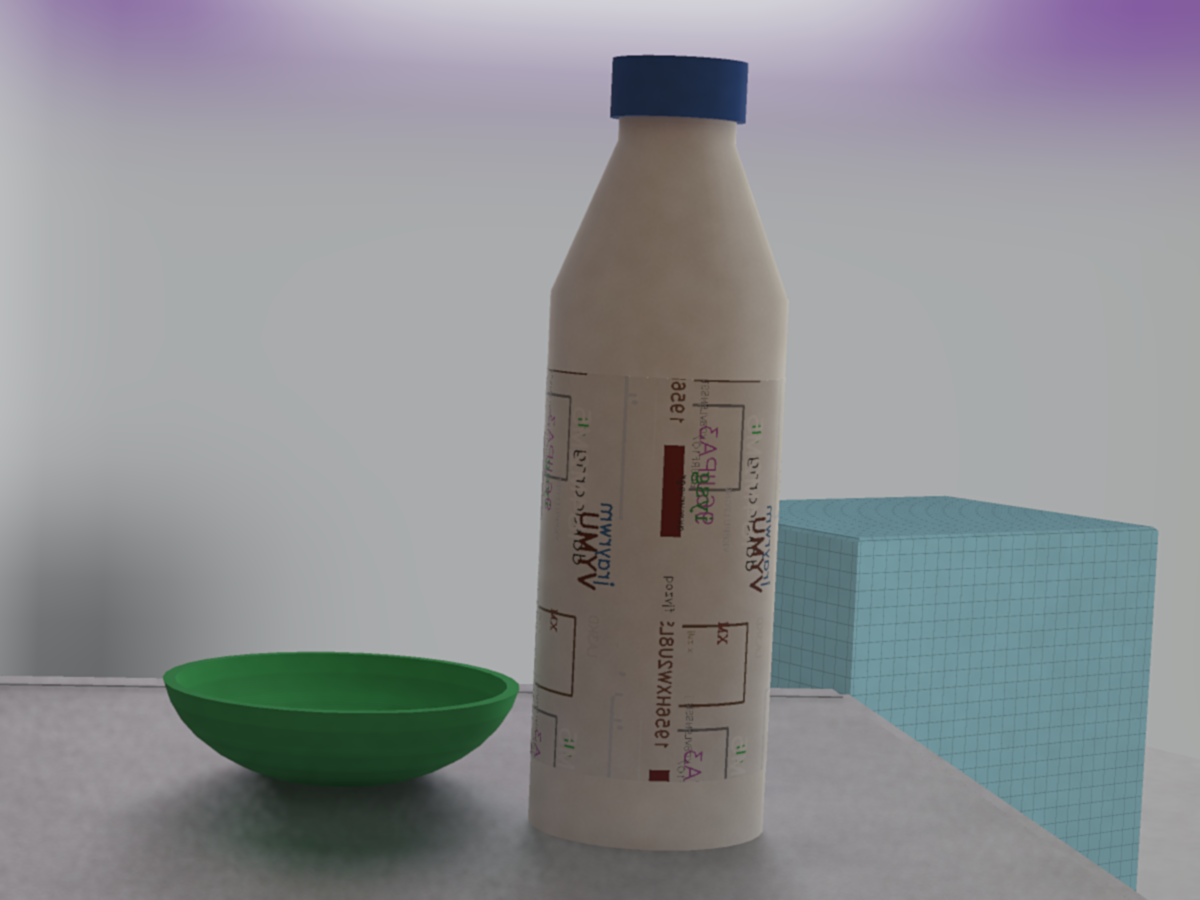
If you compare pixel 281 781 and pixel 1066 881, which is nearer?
pixel 1066 881

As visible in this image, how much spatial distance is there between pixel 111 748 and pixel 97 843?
9.9cm

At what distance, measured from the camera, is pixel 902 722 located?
2.402m

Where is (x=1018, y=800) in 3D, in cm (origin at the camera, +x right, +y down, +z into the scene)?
(41.4, 34.7, 250.2)

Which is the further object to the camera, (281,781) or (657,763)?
(281,781)

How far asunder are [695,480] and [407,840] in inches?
3.89

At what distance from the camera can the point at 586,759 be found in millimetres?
544

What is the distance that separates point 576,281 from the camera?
0.544 m

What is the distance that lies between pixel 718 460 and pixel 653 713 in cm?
5.6

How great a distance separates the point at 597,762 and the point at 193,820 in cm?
8.9

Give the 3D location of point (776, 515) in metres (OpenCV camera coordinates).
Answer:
(0.039, 0.014, 0.556)

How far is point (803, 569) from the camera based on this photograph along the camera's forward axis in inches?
95.07

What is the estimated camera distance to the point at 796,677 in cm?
242.5

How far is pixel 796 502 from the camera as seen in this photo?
267.6cm

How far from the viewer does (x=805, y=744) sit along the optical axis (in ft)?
2.197

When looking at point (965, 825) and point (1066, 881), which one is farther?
point (965, 825)

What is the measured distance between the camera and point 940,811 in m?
0.594

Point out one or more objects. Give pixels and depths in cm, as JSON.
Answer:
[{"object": "bottle", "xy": [661, 482], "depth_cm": 53.6}]
